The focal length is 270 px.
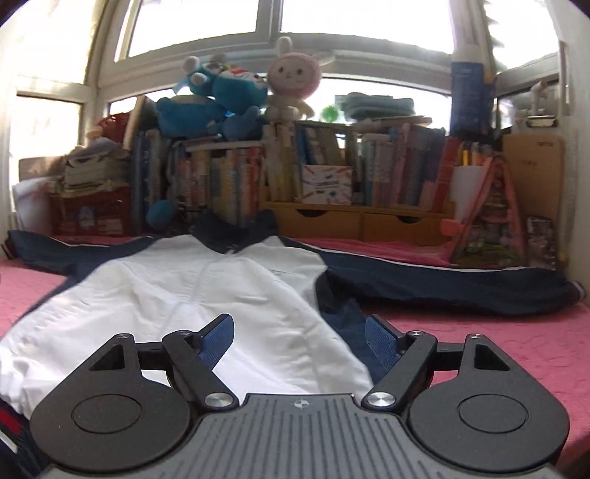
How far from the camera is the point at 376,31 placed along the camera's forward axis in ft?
2.15

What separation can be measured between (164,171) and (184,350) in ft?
2.26

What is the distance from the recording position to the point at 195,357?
0.08 metres

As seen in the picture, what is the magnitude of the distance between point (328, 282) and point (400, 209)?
0.41 meters

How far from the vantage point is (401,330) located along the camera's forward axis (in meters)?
0.28

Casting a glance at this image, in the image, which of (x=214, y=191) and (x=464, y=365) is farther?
(x=214, y=191)

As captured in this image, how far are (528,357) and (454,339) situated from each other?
0.09 metres

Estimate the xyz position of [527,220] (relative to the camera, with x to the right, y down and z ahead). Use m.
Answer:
(0.466, -0.070, 0.427)

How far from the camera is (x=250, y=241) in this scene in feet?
1.73

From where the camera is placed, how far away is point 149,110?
597mm

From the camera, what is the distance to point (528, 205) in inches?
18.45

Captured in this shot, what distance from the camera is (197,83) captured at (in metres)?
0.56

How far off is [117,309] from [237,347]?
0.15m

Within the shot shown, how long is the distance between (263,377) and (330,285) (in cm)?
16.2

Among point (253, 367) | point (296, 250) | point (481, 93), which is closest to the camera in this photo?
point (253, 367)

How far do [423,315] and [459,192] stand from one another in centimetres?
44.4

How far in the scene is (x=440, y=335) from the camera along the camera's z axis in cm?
26.6

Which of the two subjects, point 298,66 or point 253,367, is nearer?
point 253,367

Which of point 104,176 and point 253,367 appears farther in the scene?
point 104,176

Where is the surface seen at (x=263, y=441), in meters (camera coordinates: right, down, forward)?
(-0.007, 0.036, 0.044)

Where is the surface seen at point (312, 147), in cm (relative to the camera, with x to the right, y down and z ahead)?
(2.8, -27.4, 67.3)

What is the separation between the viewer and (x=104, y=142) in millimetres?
545

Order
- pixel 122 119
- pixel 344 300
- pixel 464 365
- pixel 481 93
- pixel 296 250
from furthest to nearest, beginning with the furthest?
pixel 122 119
pixel 481 93
pixel 296 250
pixel 344 300
pixel 464 365
